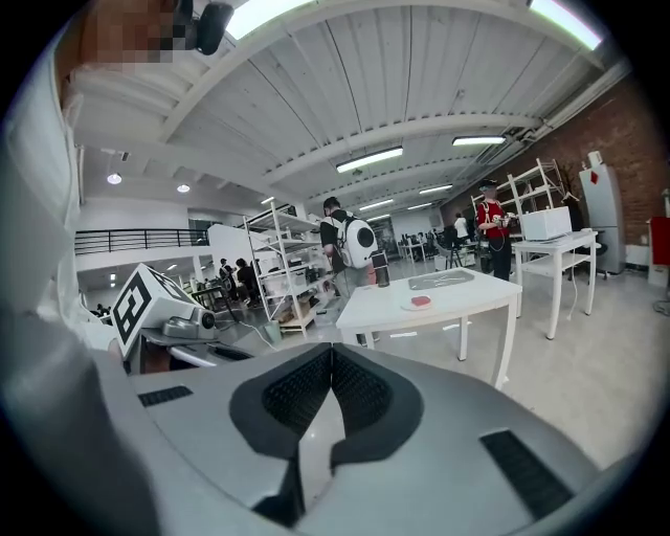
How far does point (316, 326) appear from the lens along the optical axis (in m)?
2.379

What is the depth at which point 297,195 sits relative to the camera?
3.880 m

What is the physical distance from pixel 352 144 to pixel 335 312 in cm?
267.5

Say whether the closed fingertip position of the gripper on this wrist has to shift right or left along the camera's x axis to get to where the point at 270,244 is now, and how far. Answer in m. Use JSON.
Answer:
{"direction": "left", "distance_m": 0.909}

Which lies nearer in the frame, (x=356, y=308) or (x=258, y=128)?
(x=356, y=308)

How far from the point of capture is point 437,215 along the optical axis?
16.407ft

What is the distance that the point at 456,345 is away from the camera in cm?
114.1

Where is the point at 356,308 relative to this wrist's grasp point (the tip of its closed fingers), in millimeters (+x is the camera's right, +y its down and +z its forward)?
(115, 157, 663)

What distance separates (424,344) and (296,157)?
330.5 cm

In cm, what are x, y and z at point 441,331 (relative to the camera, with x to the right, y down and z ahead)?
(114.3, 69.9, 144.3)

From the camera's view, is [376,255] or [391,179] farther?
[391,179]

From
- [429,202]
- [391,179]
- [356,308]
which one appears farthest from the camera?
[429,202]

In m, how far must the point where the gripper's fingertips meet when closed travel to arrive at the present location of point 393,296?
0.764

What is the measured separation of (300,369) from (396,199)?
19.210ft

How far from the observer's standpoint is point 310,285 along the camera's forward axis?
261.3cm

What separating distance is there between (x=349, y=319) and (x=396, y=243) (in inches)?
211.05

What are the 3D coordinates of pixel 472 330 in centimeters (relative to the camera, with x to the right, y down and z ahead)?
(138.6, 64.4, 122.9)

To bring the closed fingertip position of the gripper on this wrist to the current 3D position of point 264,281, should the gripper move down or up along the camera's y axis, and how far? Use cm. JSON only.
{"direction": "down", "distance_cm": 17.5}

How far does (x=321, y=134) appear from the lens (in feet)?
6.639

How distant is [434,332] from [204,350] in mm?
1912

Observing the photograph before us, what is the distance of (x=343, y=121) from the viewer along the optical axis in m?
1.830

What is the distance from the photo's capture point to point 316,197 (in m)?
4.367

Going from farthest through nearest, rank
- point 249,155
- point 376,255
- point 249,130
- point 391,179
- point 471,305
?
point 391,179 > point 249,155 > point 249,130 > point 376,255 > point 471,305

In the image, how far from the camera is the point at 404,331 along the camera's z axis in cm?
167.8

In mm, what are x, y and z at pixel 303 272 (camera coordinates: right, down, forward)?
(-491, 101, 2425)

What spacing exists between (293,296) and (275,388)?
7.071 feet
